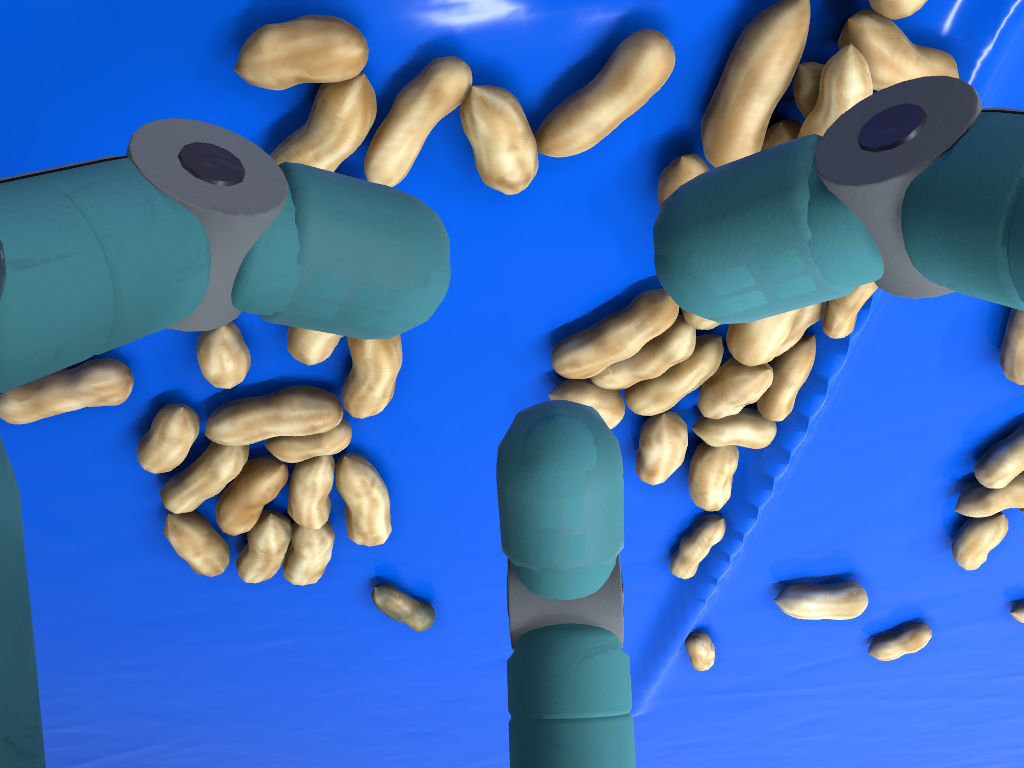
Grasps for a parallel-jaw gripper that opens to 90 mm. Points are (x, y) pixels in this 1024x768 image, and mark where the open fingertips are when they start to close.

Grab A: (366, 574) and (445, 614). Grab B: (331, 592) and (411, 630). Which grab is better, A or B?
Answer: A

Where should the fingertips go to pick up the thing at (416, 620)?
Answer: [[335, 565], [462, 626]]

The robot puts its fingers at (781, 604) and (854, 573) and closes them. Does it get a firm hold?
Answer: No

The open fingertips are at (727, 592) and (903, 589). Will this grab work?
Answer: Yes

